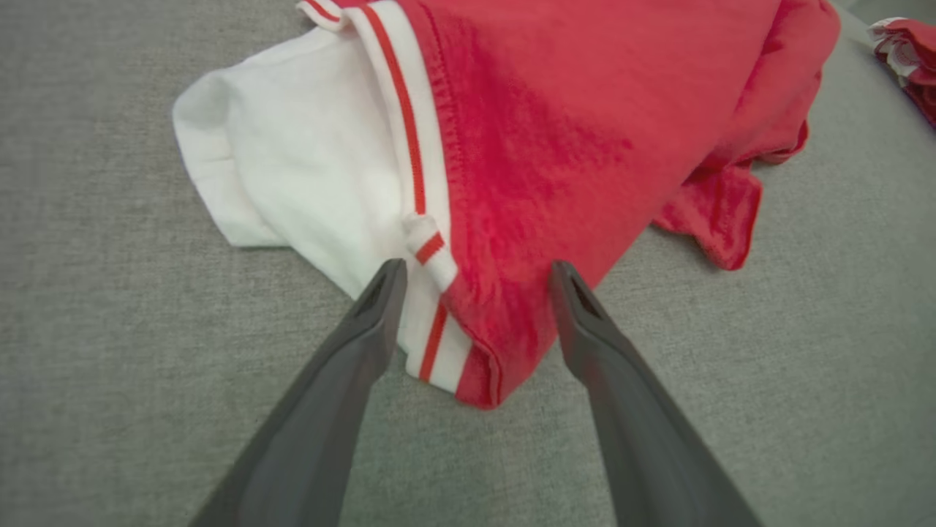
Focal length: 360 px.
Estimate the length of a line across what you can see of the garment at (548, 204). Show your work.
Real span ≈ 21.0 cm
Edge pixels: (206, 204), (757, 204)
Apparent span = 757 − 206 = 551 px
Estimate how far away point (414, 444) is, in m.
0.105
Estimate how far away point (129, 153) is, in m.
0.114
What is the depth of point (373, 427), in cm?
10.4
